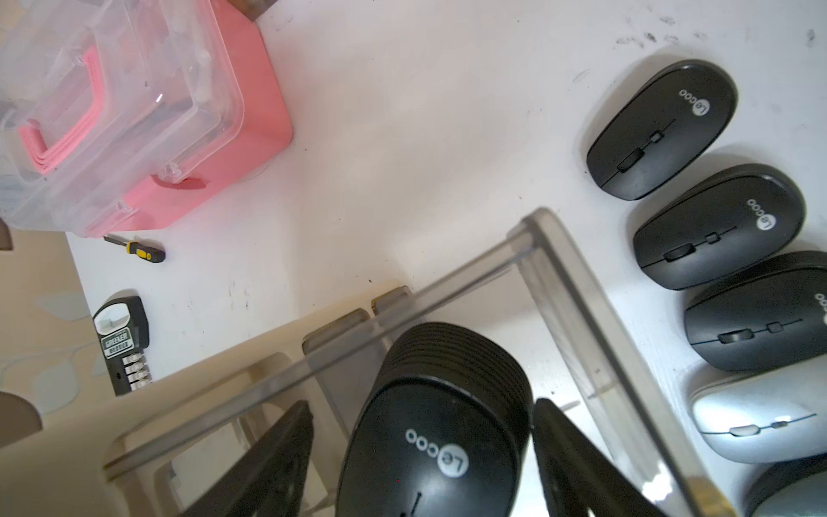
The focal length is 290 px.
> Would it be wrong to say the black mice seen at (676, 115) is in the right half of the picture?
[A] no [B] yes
A
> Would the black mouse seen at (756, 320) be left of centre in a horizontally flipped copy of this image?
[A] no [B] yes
B
